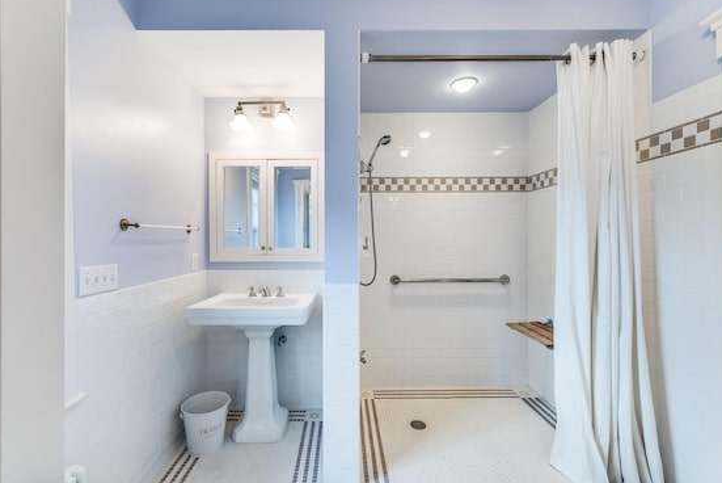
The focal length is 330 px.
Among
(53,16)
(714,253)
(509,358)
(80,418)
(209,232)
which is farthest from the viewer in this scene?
(509,358)

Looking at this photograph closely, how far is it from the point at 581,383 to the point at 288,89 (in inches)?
92.8

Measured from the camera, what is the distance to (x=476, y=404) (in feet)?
7.91

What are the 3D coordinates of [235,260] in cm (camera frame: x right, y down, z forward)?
(-91, 14, 229)

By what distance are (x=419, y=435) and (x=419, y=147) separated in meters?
2.02

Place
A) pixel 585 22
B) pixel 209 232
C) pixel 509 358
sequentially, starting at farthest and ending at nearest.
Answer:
pixel 509 358 → pixel 209 232 → pixel 585 22

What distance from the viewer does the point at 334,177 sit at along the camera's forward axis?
5.22 ft

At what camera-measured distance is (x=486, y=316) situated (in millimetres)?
2676

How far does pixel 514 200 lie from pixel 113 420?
112 inches

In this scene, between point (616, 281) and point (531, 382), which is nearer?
point (616, 281)

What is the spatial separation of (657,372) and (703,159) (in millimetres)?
967

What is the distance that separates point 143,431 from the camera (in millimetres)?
1570

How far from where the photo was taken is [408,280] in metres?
2.62

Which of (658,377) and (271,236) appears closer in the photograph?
(658,377)

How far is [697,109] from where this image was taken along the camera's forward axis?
1.44 m

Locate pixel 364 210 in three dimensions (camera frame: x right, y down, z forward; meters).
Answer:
(0.02, -0.24, 2.58)

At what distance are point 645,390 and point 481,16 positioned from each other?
1.90 m

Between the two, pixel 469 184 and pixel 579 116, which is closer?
pixel 579 116

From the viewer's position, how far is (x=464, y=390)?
103 inches

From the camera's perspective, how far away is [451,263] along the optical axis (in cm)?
266

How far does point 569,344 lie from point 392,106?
6.21 feet

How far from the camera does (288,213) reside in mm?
2342

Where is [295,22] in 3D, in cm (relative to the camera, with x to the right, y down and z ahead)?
(-32, -106, 157)
